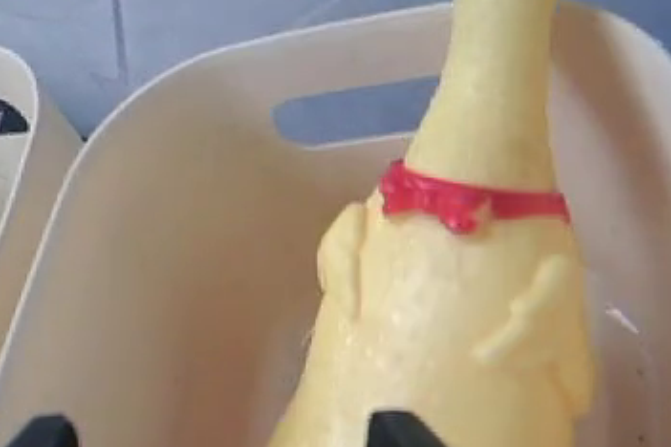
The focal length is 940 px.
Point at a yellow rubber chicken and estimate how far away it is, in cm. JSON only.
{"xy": [450, 318], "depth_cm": 24.1}
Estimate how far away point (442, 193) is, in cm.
24.5
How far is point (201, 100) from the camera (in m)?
0.32
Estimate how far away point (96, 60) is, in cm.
65.0
